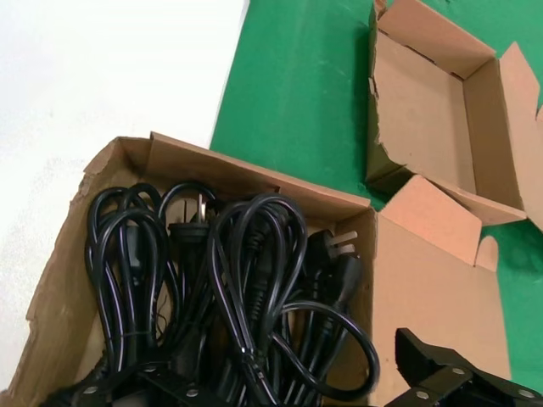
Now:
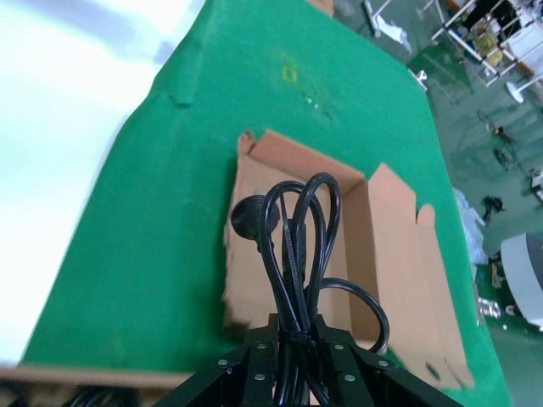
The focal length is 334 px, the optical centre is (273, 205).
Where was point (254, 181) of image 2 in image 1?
[383, 53]
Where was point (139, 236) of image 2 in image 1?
[285, 86]
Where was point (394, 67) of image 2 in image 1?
out of view
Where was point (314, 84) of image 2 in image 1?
out of view
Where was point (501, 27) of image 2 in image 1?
out of view
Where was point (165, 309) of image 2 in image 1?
[314, 154]
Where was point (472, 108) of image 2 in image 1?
out of view
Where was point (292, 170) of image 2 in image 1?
[415, 45]
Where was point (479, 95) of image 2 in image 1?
out of view
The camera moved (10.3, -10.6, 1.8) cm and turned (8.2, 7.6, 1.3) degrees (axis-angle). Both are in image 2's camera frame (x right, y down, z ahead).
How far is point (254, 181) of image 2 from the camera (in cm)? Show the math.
Same point in image 1: (383, 53)
Lens distortion: small
Corrected for the turn = (383, 53) rotated by (-8.2, -7.6, -1.3) degrees = (329, 110)
Disparity in x = 329 - 254 = 75 px
Pixels from centre = 329 - 273 = 56 px
Depth = (focal length * move right - pixels from centre * move ahead) / disparity = (334 * 10.3 - 56 * 1.8) / 75 = (3440.2 - 100.8) / 75 = 3339.4 / 75 = 44.5 cm
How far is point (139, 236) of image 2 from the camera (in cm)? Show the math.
Same point in image 1: (285, 86)
Lens distortion: small
Corrected for the turn = (285, 86) rotated by (-8.2, -7.6, -1.3) degrees = (239, 138)
Disparity in x = 239 - 139 = 100 px
Pixels from centre = 239 - 273 = -34 px
Depth = (focal length * move right - pixels from centre * move ahead) / disparity = (334 * 10.3 - (-34) * 1.8) / 100 = (3440.2 - (-61.2)) / 100 = 3501.4 / 100 = 35.0 cm
